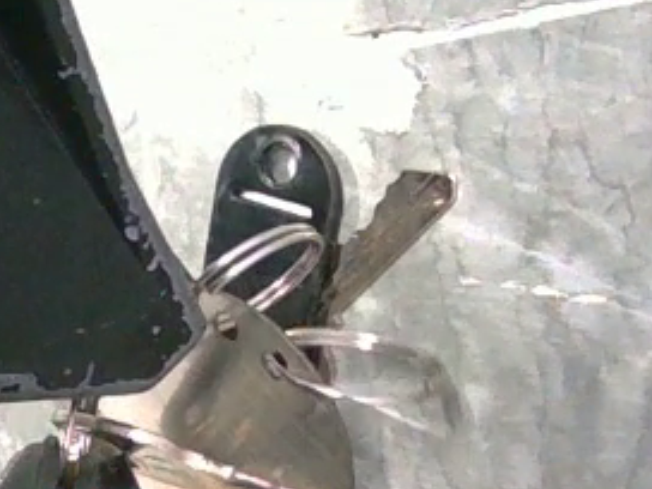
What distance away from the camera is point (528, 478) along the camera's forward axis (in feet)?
0.49

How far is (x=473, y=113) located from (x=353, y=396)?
0.153 ft

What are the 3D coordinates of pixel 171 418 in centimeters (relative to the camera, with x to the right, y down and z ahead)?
(-2.2, 2.4, 14.3)

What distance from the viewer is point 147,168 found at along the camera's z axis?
0.606 ft

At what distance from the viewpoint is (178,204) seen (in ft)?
0.60

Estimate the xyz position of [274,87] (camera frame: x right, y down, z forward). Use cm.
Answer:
(-0.9, -2.4, 16.8)

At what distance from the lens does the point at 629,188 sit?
14.0cm

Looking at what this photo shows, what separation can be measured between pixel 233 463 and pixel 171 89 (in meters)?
0.07

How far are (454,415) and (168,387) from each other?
0.139ft

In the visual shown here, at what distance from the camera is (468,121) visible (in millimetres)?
151

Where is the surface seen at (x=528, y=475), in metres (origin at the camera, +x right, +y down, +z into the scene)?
(0.027, 0.033, 0.151)

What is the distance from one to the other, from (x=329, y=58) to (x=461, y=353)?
4.8cm

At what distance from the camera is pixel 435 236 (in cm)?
15.5

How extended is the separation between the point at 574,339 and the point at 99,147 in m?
0.07

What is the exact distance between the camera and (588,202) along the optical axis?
0.14m

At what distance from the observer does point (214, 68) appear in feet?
0.57

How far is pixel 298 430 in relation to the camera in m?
0.15

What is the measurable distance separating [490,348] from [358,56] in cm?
4.7
